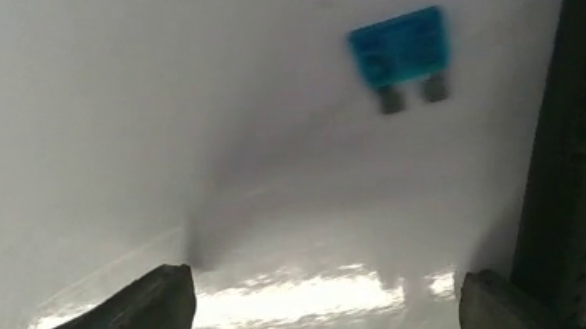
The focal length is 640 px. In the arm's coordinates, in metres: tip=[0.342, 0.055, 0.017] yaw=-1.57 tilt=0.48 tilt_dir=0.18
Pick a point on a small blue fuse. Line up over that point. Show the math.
Small blue fuse: pixel (404, 49)
Going straight down, the gripper lands at: (317, 270)
Error right in the picture ≈ 0.019 m
Error up in the picture ≈ 0.053 m
Picture right, in the arm's axes = (cos(yaw), sin(yaw)) = (cos(-1.57), sin(-1.57)) = (0.001, -1.000)
Picture up, in the arm's axes = (-sin(yaw), cos(yaw)) = (1.000, 0.001)
Move = error right × picture right + error up × picture up = 0.019 × (0.001, -1.000) + 0.053 × (1.000, 0.001) = (0.053, -0.019) m
New position = tip + move = (0.342, 0.055) + (0.053, -0.019) = (0.395, 0.036) m
Distance to move = √(0.053² + (-0.019)²) = 0.056 m
Lined up before moving (within 0.02 m)? 0.056 ≥ 0.02, so no
